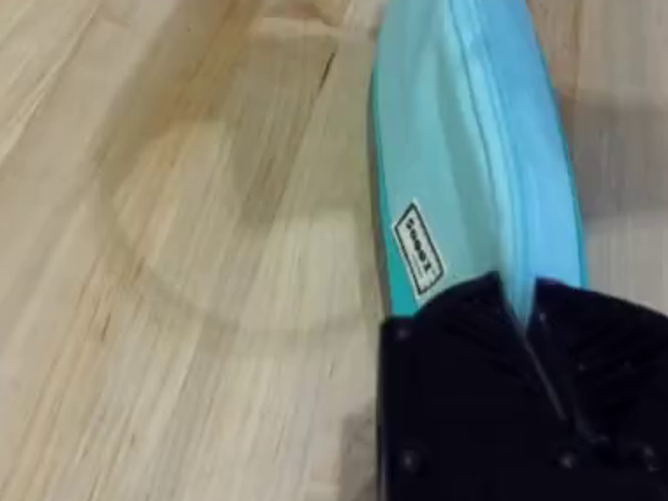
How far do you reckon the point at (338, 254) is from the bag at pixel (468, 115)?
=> 105 millimeters
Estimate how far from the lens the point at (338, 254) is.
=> 296 millimeters
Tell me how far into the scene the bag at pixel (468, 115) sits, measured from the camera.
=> 213 millimeters
